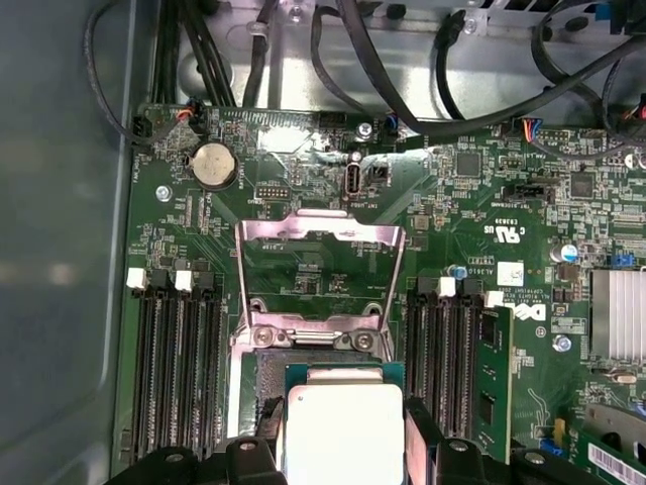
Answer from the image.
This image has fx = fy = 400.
Question: The round battery located at 214,163 or the chip located at 344,423: which one is farther away from the camera?
Answer: round battery

Question: Point 528,216 or point 417,437: which one is farther away from the camera?
Answer: point 528,216

Question: Point 418,197 or point 34,264: which one is farther away from the camera?
Answer: point 418,197

